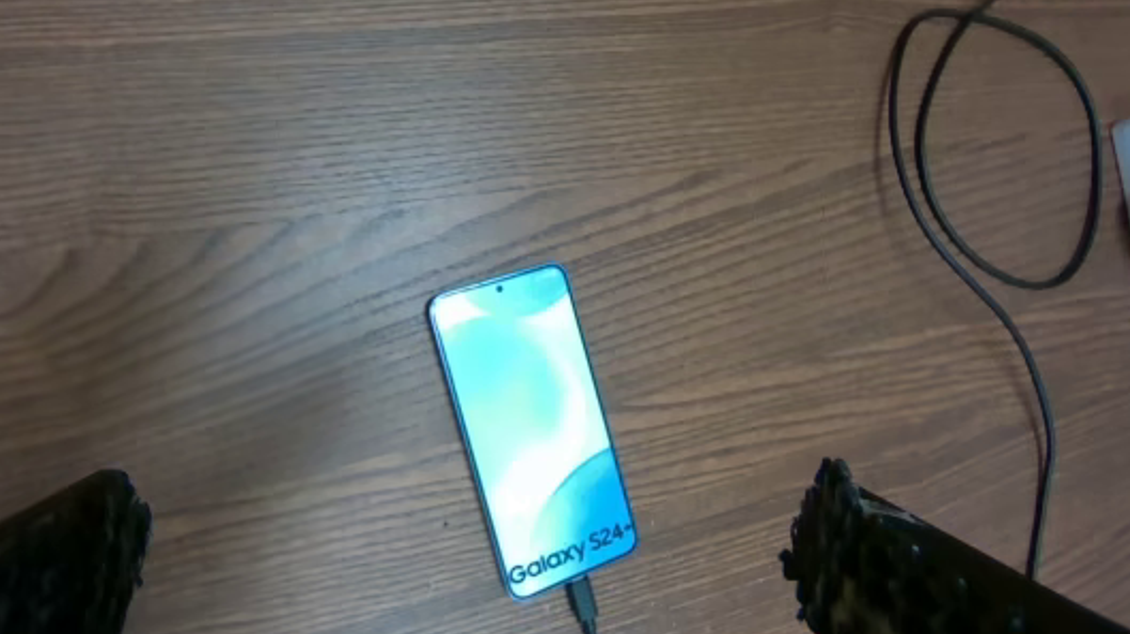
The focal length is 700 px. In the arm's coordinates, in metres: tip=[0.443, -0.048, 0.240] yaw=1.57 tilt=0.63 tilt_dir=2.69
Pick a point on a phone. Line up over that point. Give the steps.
Phone: at (505, 321)
Spot straight below the gripper: (319, 384)
Offset right in the picture: about 0.090 m
Offset up in the picture: about 0.032 m
Picture right, in the arm's axes = (cos(yaw), sin(yaw)) = (cos(1.57), sin(1.57)) = (0.001, 1.000)
Picture up, in the arm's axes = (-sin(yaw), cos(yaw)) = (-1.000, 0.001)
Move = offset right * picture right + offset up * picture up = 0.090 * (0.001, 1.000) + 0.032 * (-1.000, 0.001) = (-0.032, 0.090) m
Target = tip + move = (0.443, -0.048) + (-0.032, 0.090) = (0.411, 0.042) m
Length of the move = sqrt((-0.032)^2 + 0.090^2) = 0.096 m
Lined up before moving (within 0.02 m)? 0.096 >= 0.02, so no
